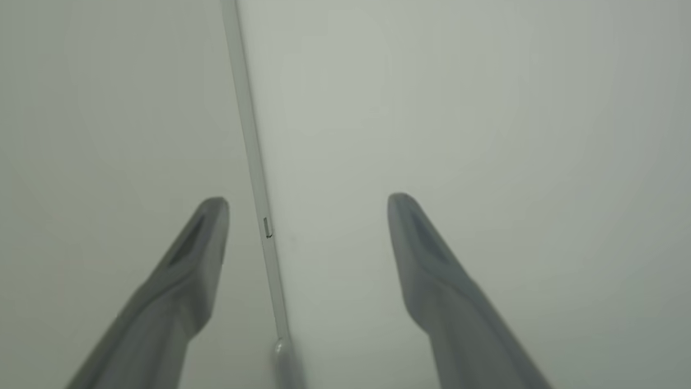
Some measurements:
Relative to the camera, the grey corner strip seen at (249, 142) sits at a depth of 0.607 m.
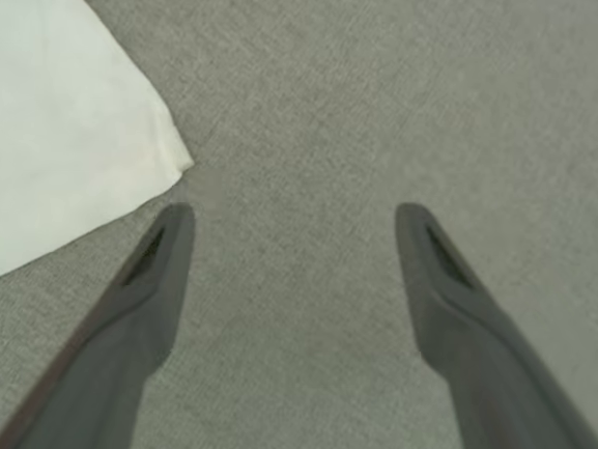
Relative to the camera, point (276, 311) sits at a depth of 0.221 m.
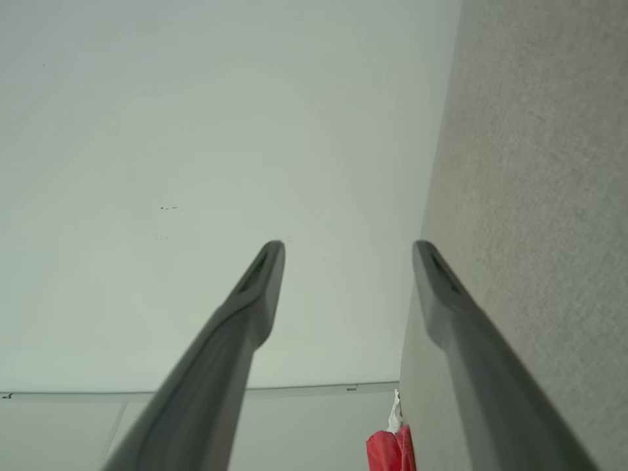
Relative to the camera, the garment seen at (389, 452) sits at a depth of 0.567 m.
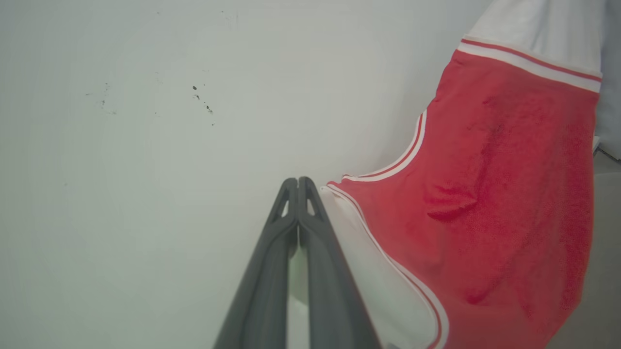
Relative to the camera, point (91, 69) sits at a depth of 0.261 m.
